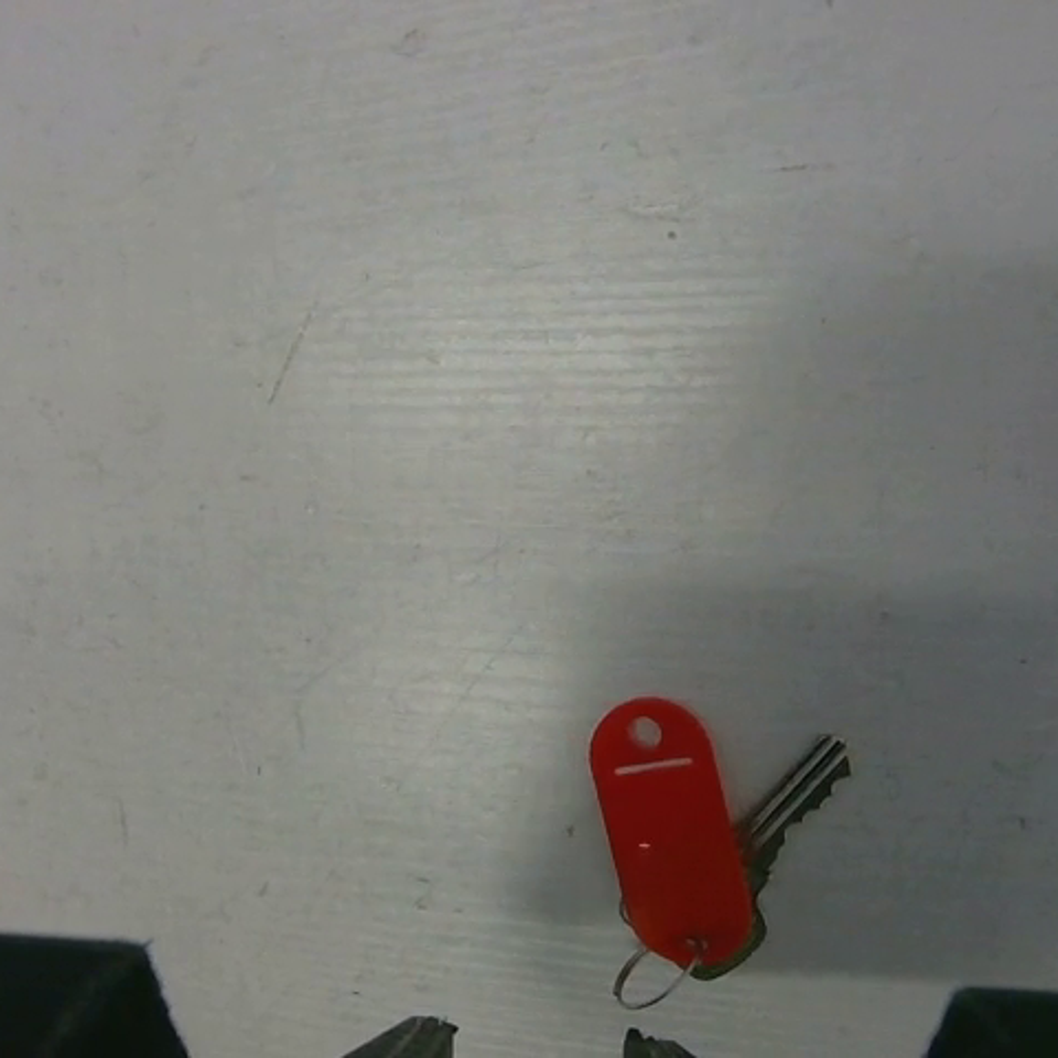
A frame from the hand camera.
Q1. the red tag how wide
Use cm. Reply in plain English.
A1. That'd be about 1.9 centimetres.

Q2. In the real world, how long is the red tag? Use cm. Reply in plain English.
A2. My estimate is 4.4 centimetres.

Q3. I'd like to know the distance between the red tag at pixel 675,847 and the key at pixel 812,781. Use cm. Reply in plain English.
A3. 2.5 centimetres

